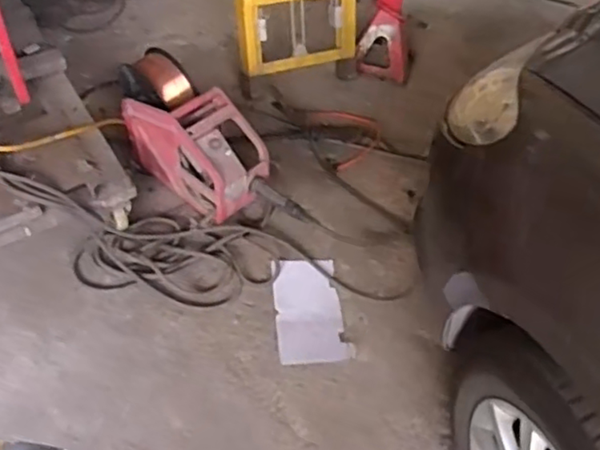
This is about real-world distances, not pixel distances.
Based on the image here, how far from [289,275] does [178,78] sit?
64.5cm

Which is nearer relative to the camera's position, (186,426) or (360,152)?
(186,426)

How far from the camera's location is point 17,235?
1.577 metres

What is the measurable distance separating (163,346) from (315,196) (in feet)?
2.257

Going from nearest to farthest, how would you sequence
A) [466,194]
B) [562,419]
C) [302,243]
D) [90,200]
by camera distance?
1. [562,419]
2. [466,194]
3. [90,200]
4. [302,243]

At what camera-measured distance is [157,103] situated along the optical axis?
6.063 feet

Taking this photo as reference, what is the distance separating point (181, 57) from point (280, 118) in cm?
60.5

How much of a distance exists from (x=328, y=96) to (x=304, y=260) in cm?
90.1

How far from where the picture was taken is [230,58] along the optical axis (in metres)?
2.497

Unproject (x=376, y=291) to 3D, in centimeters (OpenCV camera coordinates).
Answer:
(21.2, 18.2, 172.3)

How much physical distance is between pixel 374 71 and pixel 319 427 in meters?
1.413

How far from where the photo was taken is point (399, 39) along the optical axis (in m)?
2.314

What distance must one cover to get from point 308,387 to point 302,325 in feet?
0.566

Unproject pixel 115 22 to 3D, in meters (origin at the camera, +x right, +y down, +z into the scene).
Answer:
(-0.747, -0.821, 2.525)

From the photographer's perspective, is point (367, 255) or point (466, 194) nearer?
point (466, 194)

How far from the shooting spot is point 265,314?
64.22 inches

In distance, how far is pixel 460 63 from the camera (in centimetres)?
252.6

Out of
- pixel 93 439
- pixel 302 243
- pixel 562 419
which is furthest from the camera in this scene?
pixel 302 243

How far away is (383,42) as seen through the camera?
233.1 cm

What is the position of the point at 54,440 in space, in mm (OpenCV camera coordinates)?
(-544, 477, 1376)

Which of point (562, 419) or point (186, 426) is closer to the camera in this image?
point (562, 419)

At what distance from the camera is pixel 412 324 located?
163.7 centimetres

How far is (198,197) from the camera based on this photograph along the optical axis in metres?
1.838
